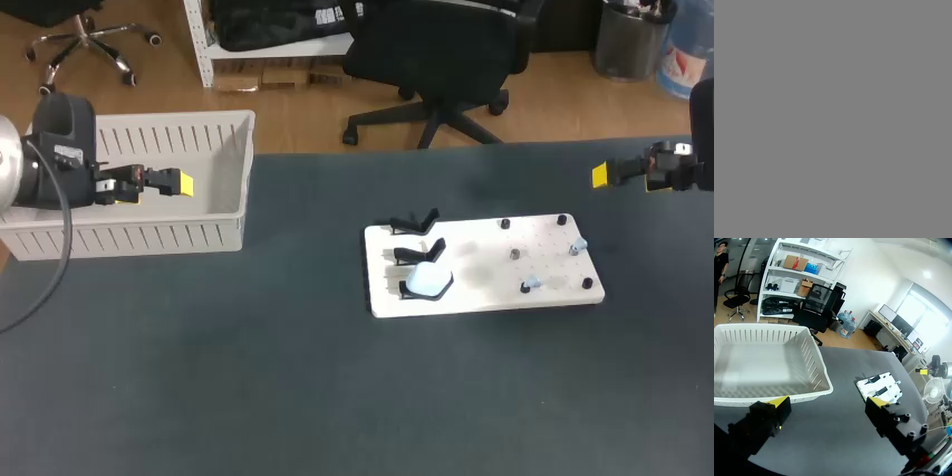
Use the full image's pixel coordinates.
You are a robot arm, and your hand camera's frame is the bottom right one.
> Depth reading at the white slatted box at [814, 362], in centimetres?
28.7 cm
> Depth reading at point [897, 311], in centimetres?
260.8 cm
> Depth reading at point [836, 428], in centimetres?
22.7 cm
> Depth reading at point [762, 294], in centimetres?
120.9 cm
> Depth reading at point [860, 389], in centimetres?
35.7 cm
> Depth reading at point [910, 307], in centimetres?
225.5 cm
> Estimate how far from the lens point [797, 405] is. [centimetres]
22.8 cm
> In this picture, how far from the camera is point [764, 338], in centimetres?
29.2 cm
